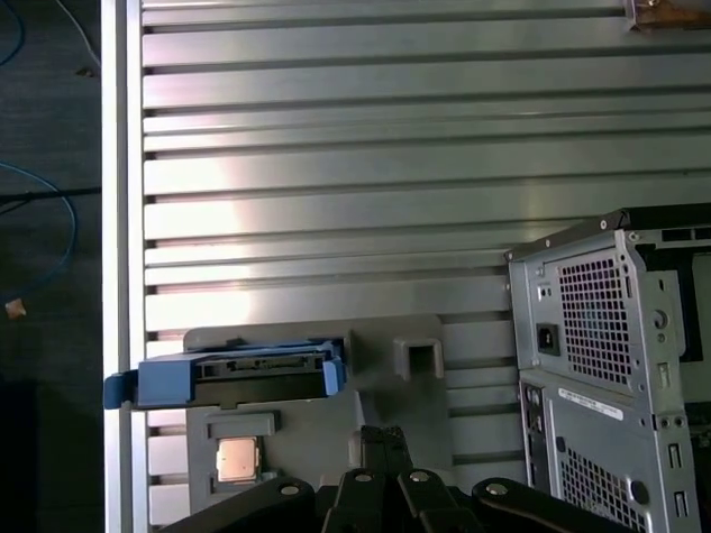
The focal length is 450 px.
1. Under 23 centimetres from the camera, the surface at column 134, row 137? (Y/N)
N.
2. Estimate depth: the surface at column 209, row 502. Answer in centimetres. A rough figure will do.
Estimated at 35 centimetres.
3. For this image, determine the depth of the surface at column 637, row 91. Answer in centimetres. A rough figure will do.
Close to 41 centimetres.
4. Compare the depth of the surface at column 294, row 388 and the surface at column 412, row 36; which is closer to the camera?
The surface at column 294, row 388 is closer to the camera.
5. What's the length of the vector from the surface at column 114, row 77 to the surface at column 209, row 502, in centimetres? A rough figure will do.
Around 38 centimetres.
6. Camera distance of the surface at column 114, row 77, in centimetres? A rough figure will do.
The surface at column 114, row 77 sits about 40 centimetres away.
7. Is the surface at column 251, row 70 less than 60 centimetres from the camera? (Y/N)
Y.
